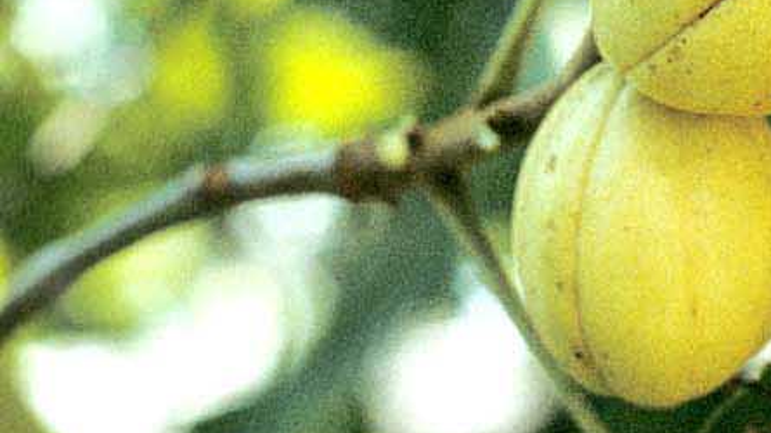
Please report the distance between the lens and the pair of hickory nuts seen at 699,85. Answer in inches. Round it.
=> 13in
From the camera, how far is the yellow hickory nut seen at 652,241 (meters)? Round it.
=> 0.35m
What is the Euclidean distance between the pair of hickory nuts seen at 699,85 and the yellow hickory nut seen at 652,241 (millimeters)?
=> 19mm
